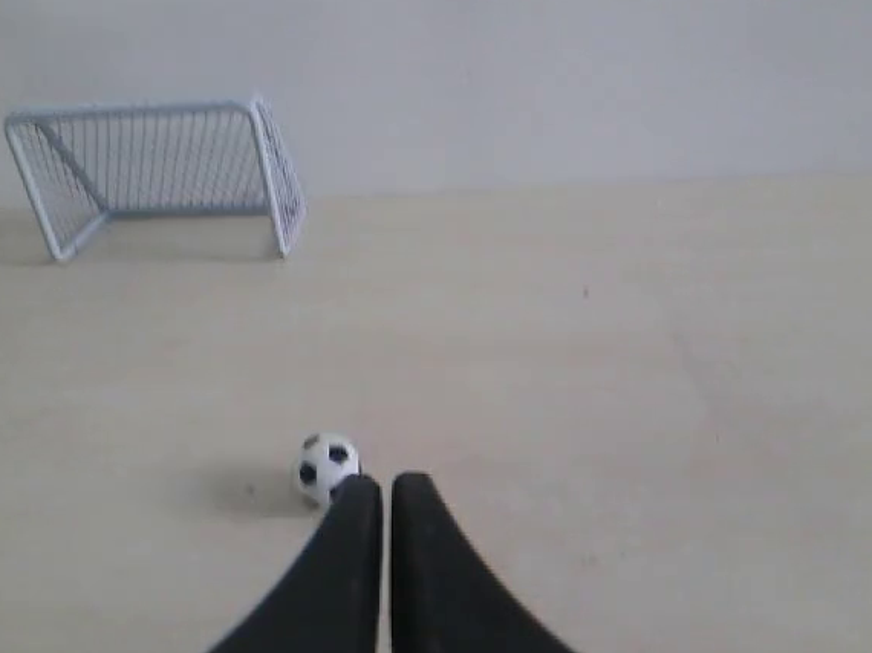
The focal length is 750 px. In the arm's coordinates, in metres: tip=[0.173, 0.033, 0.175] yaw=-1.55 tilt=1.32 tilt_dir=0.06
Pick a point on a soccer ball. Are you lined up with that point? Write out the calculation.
Soccer ball: at (329, 456)
Spot straight below the gripper: below the picture
Error right in the picture ≈ -0.047 m
Error up in the picture ≈ 0.189 m
Picture right, in the arm's axes = (cos(yaw), sin(yaw)) = (cos(-1.55), sin(-1.55)) = (0.021, -1.000)
Picture up, in the arm's axes = (-sin(yaw), cos(yaw)) = (1.000, 0.021)
Move = error right * picture right + error up * picture up = -0.047 * (0.021, -1.000) + 0.189 * (1.000, 0.021) = (0.188, 0.051) m
Target = tip + move = (0.173, 0.033) + (0.188, 0.051) = (0.361, 0.084) m
Distance to move = sqrt(0.188^2 + 0.051^2) = 0.195 m
Lined up (within 0.02 m)? 0.195 >= 0.02, so no
